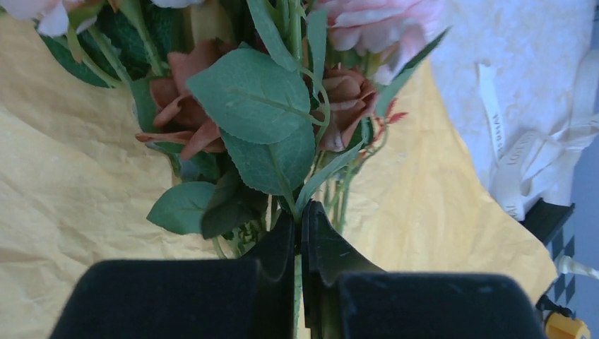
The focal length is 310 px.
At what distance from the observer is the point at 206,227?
0.436ft

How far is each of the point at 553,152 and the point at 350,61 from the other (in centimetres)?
45.7

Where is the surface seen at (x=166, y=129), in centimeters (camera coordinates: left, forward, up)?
(5.7, 12.5, 1.6)

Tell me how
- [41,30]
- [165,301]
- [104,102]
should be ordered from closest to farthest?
[165,301], [41,30], [104,102]

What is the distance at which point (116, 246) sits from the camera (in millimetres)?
154

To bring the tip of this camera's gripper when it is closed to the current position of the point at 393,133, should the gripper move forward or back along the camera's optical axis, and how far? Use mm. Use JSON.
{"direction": "forward", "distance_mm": 100}

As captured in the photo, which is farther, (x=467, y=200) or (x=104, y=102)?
(x=467, y=200)

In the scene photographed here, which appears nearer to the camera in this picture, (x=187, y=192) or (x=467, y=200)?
(x=187, y=192)

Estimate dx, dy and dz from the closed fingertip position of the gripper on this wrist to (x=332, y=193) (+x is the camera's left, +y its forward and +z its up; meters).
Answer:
(-0.018, 0.052, 0.004)

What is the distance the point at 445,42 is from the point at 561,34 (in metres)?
0.263

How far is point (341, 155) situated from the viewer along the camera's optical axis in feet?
0.466

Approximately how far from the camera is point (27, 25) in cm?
12.4

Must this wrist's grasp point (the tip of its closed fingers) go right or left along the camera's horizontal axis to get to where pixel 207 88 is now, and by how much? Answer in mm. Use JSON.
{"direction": "left", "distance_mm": 33}

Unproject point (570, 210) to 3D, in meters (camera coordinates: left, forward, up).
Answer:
(-0.359, 0.407, -0.056)

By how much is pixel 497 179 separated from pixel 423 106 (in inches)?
6.39

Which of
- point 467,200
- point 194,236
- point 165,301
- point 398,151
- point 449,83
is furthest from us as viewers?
point 467,200

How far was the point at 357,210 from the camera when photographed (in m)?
0.237

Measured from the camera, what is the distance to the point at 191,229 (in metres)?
0.139

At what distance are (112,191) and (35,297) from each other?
0.055 m

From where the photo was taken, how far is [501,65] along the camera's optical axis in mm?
336

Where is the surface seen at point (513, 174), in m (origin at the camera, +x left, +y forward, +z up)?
(-0.242, 0.349, -0.006)

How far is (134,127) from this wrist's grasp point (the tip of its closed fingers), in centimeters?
9.3

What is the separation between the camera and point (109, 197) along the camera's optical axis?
0.149 meters

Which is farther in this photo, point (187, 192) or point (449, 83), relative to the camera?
point (449, 83)

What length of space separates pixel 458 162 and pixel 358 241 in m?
0.149

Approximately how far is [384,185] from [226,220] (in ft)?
0.503

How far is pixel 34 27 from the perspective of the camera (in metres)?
0.125
